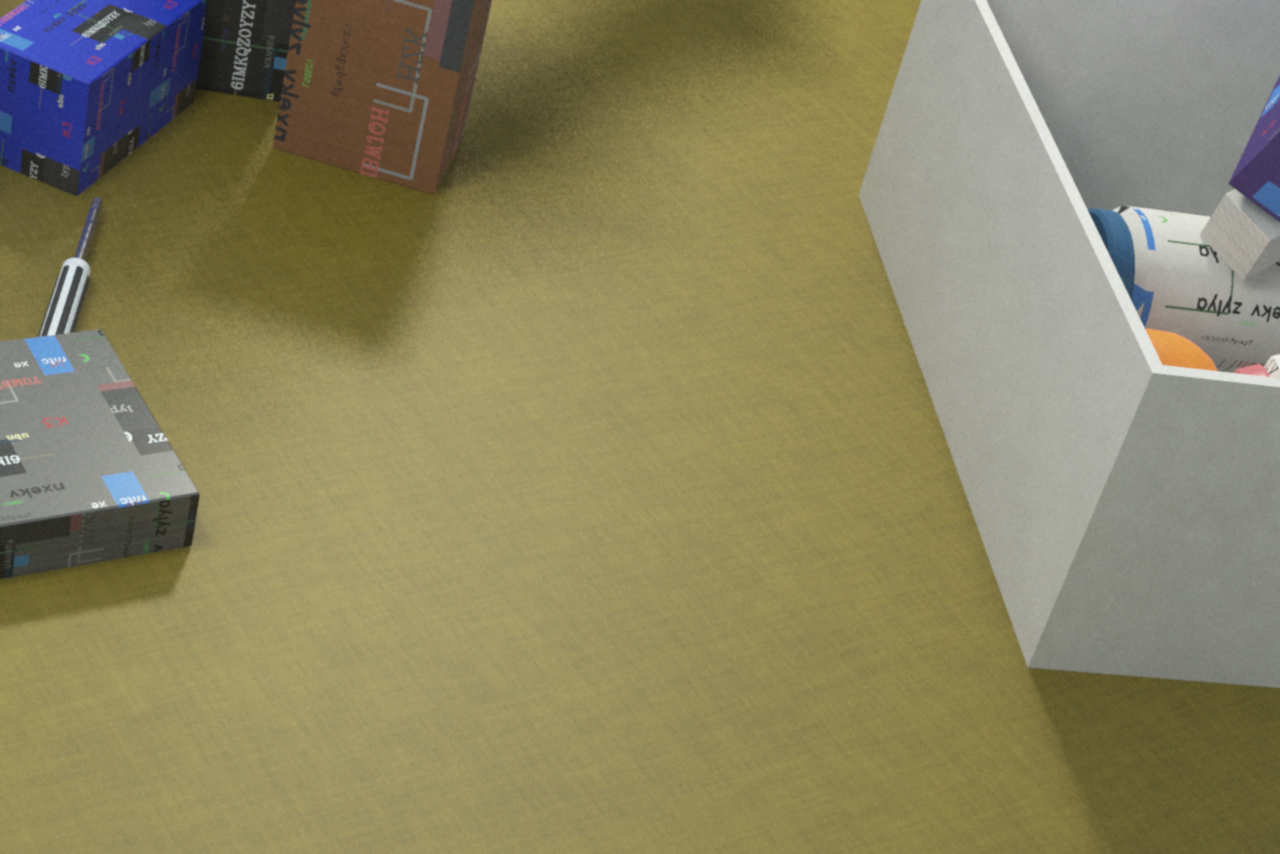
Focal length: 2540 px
(1) Compute the depth of the block at (1243,235) in camera coordinates. [m]
Solution: approximately 1.32 m
(2) Compute the depth of the spot at (1029,570) in camera coordinates. [m]
Solution: approximately 1.18 m
(3) Compute the depth of the screwdriver at (71,282) in camera coordinates. [m]
Solution: approximately 1.22 m
(4) Compute the depth of the spot at (121,706) in camera coordinates. [m]
Solution: approximately 1.02 m
